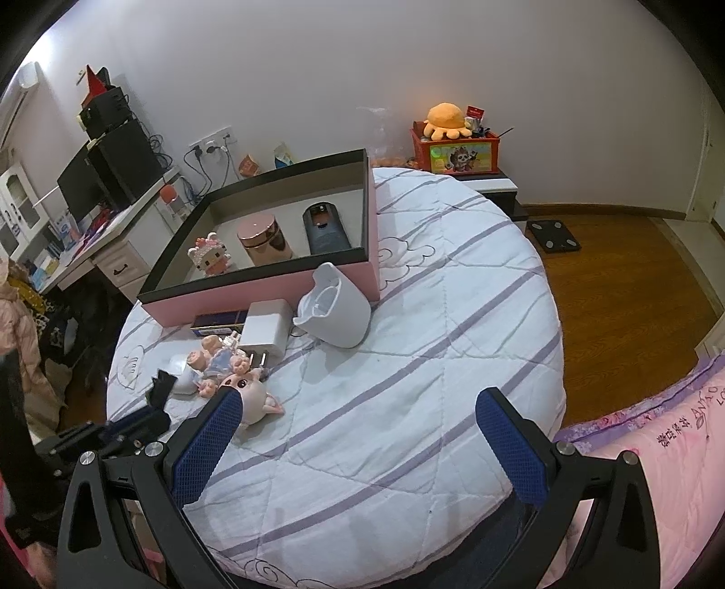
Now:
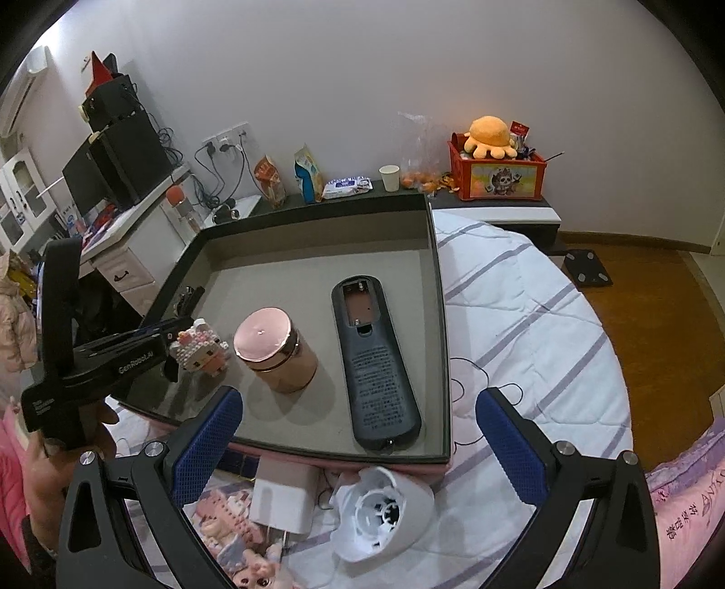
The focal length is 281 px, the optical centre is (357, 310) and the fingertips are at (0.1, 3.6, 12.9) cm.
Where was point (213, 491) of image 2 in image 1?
[213, 336]
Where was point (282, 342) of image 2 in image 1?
[267, 226]
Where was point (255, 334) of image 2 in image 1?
[250, 225]
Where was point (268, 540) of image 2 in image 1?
[252, 363]
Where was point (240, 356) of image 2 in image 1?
[240, 240]
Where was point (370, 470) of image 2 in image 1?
[319, 270]
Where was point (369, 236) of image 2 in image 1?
[328, 183]
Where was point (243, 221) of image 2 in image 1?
[236, 184]
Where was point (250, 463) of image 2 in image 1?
[242, 315]
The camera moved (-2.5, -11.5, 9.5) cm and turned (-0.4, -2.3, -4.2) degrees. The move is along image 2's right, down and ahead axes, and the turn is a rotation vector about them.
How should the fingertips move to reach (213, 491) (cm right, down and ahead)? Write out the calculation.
Match in image 1: (213, 336)
Lens distortion: too large to triangulate
Estimated depth ~ 15.2 cm
Right of the camera ~ -10.4 cm
Down from the camera ~ 13.1 cm
Offset = (right, down, depth) - fingertips = (-10.4, 13.1, 15.2) - (0.1, 3.6, 12.9) = (-10.5, 9.5, 2.3) cm
Between the fingers? no
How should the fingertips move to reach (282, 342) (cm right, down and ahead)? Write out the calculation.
Match in image 1: (267, 226)
Lens distortion: too large to triangulate
Estimated depth ~ 17.4 cm
Right of the camera ~ -4.8 cm
Down from the camera ~ 2.0 cm
Offset = (right, down, depth) - fingertips = (-4.8, 2.0, 17.4) - (0.1, 3.6, 12.9) = (-4.9, -1.6, 4.5) cm
Between the fingers? no
